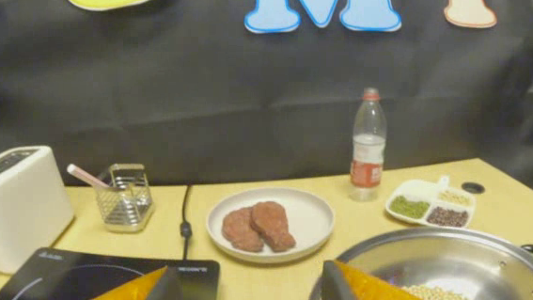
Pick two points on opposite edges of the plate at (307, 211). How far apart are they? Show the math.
True span ≈ 21.2 cm
Opposite edges: (207, 225), (333, 225)
Span in the image = 333 - 207 = 126 px
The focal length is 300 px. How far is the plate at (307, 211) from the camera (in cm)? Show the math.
Depth = focal length * true span / span in the image = 300 * 21.2 / 126 = 50.5 cm
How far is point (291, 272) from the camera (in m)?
0.38
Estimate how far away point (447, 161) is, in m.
0.65
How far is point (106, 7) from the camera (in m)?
0.55
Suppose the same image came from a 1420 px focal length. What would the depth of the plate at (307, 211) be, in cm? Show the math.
Depth = focal length * true span / span in the image = 1420 * 21.2 / 126 = 238.9 cm
